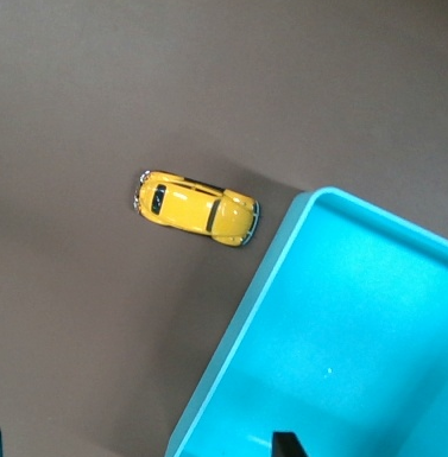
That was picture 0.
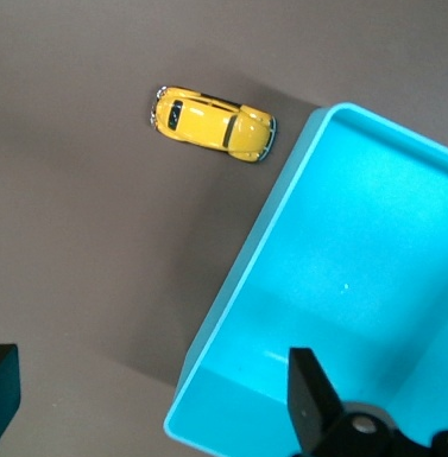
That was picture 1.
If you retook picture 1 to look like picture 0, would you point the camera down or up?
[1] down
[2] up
2
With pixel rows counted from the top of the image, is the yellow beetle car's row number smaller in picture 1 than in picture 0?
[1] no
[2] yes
2
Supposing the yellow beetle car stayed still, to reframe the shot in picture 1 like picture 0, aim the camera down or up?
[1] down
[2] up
2
